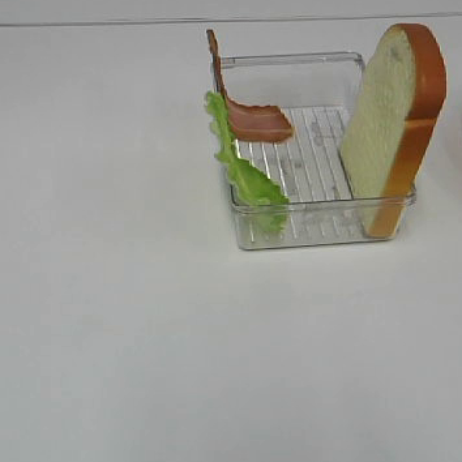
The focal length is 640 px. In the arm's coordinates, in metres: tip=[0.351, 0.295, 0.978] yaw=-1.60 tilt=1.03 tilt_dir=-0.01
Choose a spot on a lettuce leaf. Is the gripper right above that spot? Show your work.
Lettuce leaf: pixel (236, 176)
Going straight down, the gripper lands: below the image
Gap right in the image ~ -0.009 m
Gap up in the image ~ 0.293 m
Image right, in the arm's axes = (cos(yaw), sin(yaw)) = (cos(-1.60), sin(-1.60)) = (-0.029, -1.000)
Image up, in the arm's axes = (-sin(yaw), cos(yaw)) = (1.000, -0.029)
Move = gap right * image right + gap up * image up = -0.009 * (-0.029, -1.000) + 0.293 * (1.000, -0.029) = (0.293, 0.001) m
New position = tip + move = (0.351, 0.295) + (0.293, 0.001) = (0.644, 0.296) m
Length of the move = sqrt(0.293**2 + 0.001**2) = 0.293 m
Lined up (within 0.02 m)? 0.293 >= 0.02, so no
